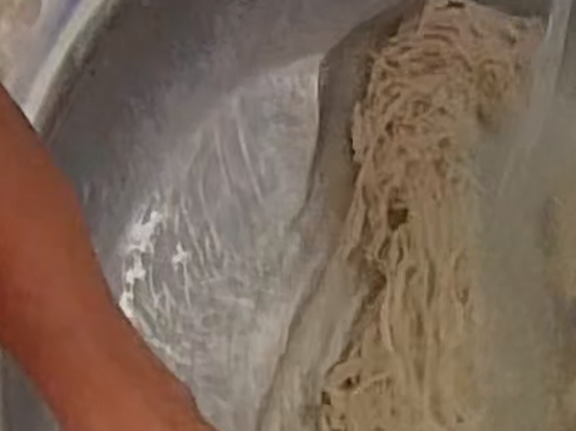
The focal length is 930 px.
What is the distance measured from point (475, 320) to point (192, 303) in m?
0.23

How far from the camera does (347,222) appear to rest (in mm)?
785

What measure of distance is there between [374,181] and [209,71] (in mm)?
167

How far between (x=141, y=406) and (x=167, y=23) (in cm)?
39.6

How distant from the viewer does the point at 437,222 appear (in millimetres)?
780

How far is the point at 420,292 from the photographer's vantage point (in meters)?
0.77

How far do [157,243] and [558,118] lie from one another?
0.35 meters

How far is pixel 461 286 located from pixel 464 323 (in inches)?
1.22

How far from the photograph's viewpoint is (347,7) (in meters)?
0.77

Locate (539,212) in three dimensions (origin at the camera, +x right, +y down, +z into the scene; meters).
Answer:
(0.212, -0.002, 0.777)

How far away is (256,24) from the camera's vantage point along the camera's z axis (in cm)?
73.0

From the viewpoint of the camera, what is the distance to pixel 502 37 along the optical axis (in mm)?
803

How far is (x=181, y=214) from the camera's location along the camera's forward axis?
0.74 m

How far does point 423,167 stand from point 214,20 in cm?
21.9

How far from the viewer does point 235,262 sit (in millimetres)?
748

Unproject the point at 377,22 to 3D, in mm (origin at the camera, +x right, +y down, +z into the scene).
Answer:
(77, -165, 797)

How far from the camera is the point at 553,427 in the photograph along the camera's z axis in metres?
0.73

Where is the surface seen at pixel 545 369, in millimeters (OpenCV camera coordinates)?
(208, 124, 740)
